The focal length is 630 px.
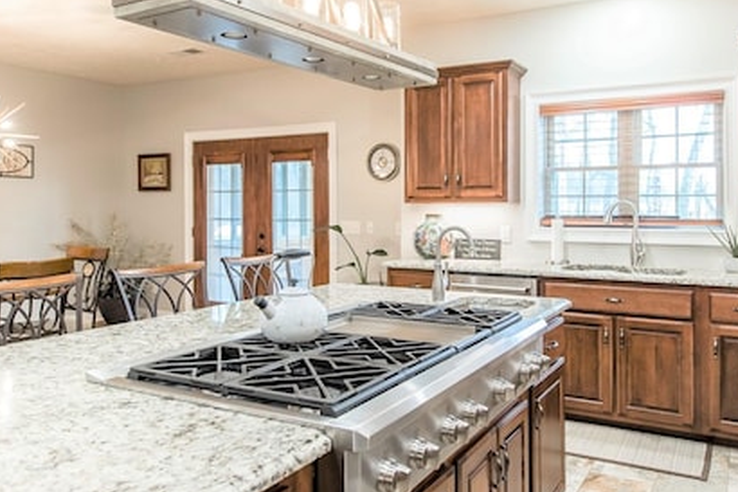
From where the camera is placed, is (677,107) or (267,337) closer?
(267,337)

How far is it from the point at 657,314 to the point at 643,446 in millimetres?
721

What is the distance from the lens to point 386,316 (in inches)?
89.0

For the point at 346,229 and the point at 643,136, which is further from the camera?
the point at 346,229

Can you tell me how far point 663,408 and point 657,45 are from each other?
229cm

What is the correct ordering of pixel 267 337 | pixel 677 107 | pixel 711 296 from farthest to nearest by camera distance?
pixel 677 107 → pixel 711 296 → pixel 267 337

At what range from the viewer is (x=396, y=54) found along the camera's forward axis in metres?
1.97

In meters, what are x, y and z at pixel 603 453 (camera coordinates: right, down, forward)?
(1.26, 1.10, 3.35)

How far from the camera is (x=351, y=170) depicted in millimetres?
5764

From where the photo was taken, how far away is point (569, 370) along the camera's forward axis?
3.71 metres

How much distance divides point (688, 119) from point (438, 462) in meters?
3.41

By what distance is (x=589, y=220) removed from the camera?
4.28 meters

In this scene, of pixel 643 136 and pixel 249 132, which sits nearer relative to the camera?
pixel 643 136

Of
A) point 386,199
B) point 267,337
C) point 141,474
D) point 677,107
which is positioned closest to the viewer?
point 141,474

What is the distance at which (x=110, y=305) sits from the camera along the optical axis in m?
5.71

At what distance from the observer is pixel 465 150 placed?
431 cm

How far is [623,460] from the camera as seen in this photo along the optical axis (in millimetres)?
3246

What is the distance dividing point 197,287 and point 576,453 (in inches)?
184

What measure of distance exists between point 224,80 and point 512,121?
3.53 m

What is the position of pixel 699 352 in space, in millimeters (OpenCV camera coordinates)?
(1810, 580, 3347)

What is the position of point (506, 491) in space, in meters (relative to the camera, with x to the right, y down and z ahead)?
(0.43, 0.75, 1.96)

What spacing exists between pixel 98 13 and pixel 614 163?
3872mm

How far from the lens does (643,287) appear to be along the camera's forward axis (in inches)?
136
